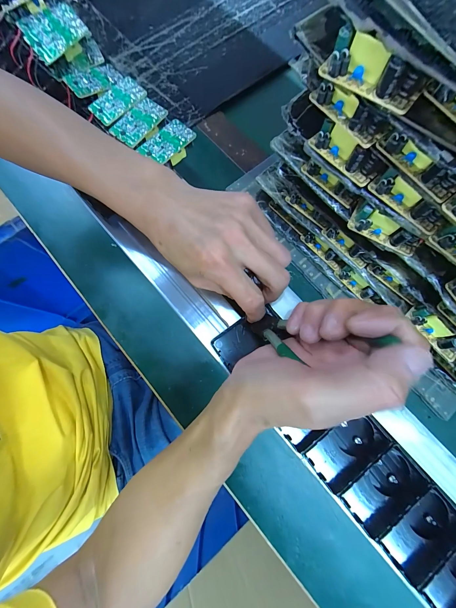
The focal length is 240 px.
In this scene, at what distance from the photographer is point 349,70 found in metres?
0.159

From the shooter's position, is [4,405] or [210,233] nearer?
[210,233]

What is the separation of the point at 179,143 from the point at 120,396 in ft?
1.212

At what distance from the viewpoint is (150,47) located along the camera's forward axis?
0.414 metres

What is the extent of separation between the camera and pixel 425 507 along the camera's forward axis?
0.227 metres

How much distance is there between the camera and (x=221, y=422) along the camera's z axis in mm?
172

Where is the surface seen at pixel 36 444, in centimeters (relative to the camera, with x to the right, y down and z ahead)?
(-23.6, 17.3, 30.2)

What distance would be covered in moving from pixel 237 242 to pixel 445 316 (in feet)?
0.742

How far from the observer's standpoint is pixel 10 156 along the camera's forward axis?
23.3cm

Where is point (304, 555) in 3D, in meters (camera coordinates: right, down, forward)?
(0.082, 0.270, 0.263)

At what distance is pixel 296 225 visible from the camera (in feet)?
1.050

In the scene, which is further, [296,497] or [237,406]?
[296,497]

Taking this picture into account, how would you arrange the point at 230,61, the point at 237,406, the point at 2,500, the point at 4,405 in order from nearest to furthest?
the point at 237,406, the point at 2,500, the point at 4,405, the point at 230,61

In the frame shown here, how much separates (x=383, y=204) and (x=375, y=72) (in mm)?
90

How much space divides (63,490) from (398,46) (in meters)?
0.523

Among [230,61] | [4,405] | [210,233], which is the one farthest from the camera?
[230,61]

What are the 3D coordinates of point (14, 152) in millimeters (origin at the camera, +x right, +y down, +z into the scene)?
(-195, -138, 224)

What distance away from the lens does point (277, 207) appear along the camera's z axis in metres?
0.326

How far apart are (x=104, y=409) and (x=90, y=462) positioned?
0.227 ft

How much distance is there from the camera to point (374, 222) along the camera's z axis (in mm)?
222

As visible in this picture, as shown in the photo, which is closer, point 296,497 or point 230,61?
point 296,497

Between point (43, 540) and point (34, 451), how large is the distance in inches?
4.99

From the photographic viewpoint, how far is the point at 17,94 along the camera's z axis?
207 millimetres
